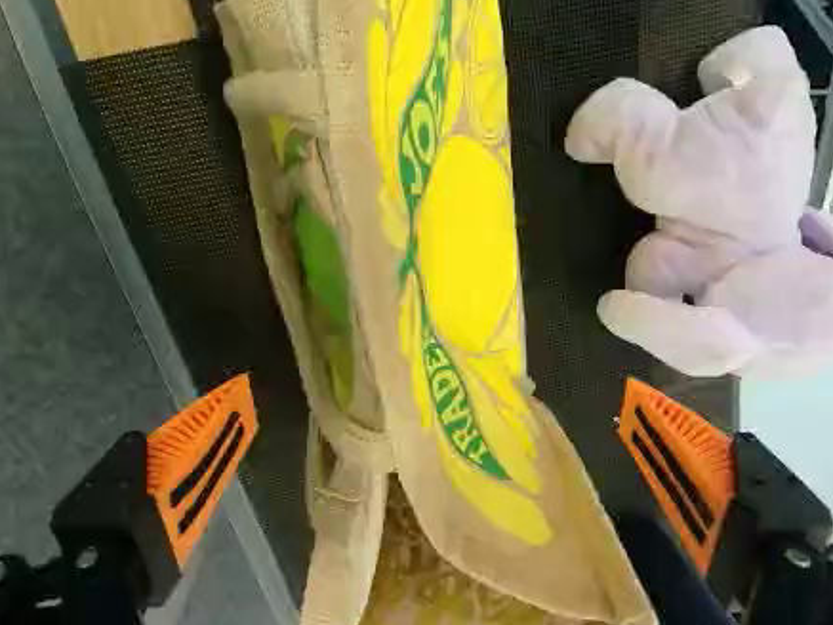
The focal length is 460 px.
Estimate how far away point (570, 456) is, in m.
0.337
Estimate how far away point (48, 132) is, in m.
0.364
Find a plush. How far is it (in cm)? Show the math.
Location: (750, 284)
Edge pixels: (666, 98), (770, 374)
Size in the image = sqrt((770 - 666)**2 + (374 - 98)**2) = 295 px
Real size ~ 24.2 cm
Depth = focal length * real size / size in the image = 460 * 24.2 / 295 = 37.7 cm
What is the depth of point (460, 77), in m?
0.311
